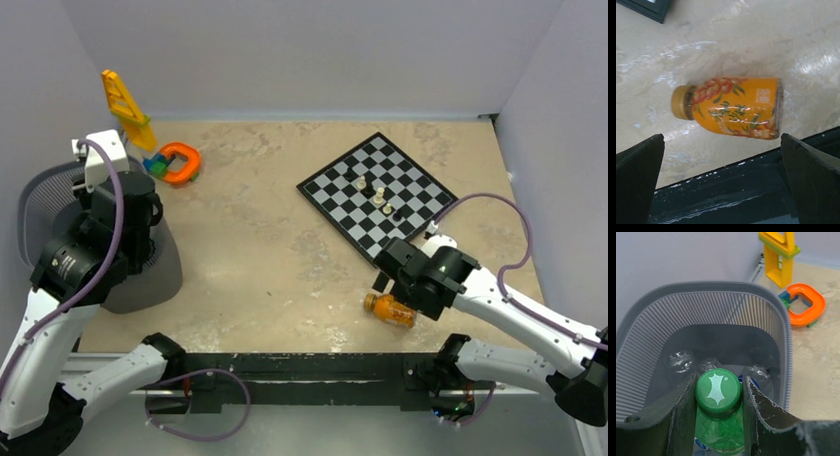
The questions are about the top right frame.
the short orange bottle @ <732, 107> to the spot at pixel <811, 138> straight line:
134 millimeters.
camera range to the spot at pixel <757, 112>:
180 millimeters.
lens-to-short orange bottle @ <732, 107> distance:
187 millimeters.
range the spot at pixel <731, 47> to the spot at pixel <630, 171>:
177 millimeters.
distance from the spot at pixel <633, 27> to the spot at pixel <757, 112>:
173 millimeters.
the spot at pixel <731, 47> camera range:
230 millimeters.
